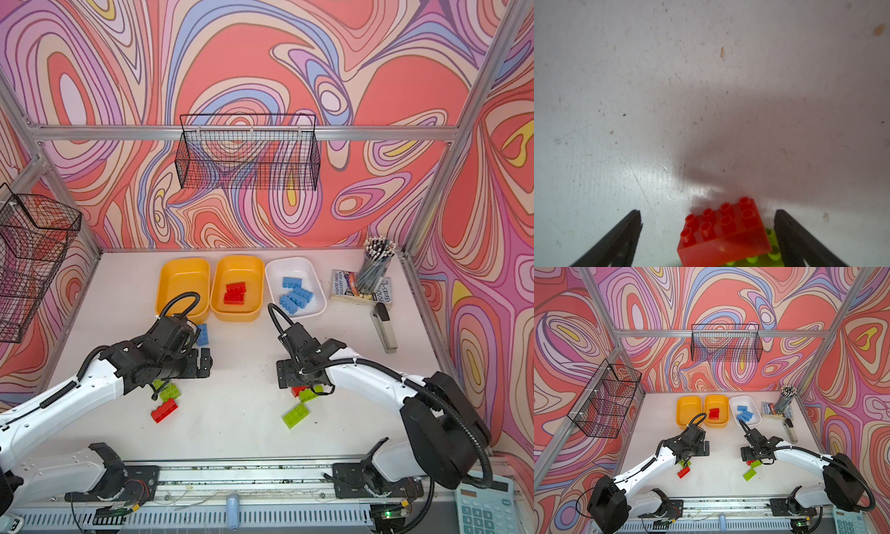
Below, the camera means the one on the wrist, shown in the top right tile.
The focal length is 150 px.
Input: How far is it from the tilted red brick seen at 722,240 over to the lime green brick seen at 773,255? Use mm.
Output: Close to 37 millimetres.
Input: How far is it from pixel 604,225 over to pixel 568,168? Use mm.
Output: Close to 62 millimetres.
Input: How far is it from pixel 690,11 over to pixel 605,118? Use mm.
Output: Close to 107 millimetres.
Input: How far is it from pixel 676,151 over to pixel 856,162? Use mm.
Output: Close to 145 millimetres.
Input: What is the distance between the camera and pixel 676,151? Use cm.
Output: The camera is 12.8 centimetres from pixel 676,151.
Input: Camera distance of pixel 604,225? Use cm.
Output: Maybe 14.1 centimetres.
